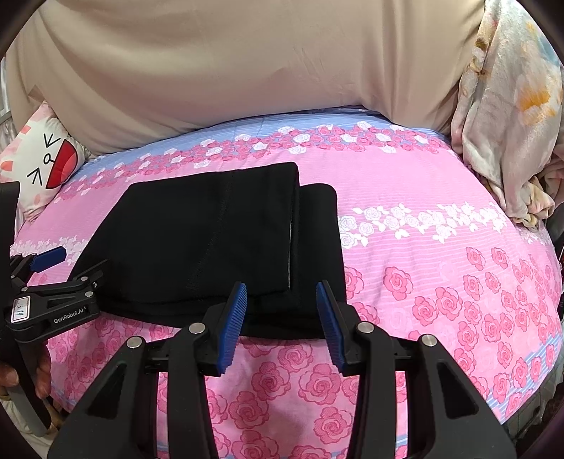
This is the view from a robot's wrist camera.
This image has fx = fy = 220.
Could you check if the point at <363, 225> is closer to the camera than 0.11 m?
=> No
What's the distance to the point at <164, 259> from the camera position in metres? Leave out the unit.
=> 0.187
the point at <249, 46> further than 0.2 m from cam
=> Yes
Let me know the depth of the point at <263, 80>. (Unit: metres) Leave out the unit.
=> 0.393
Is the point at <212, 94> less than 0.3 m from the camera?
=> No
Is the point at <350, 318> at a shallower depth than the point at <350, 286>?
=> Yes
How far apart are the point at <263, 80> and the point at <164, 259> in real space, point to point in metres? Leave out the unit.
=> 0.413
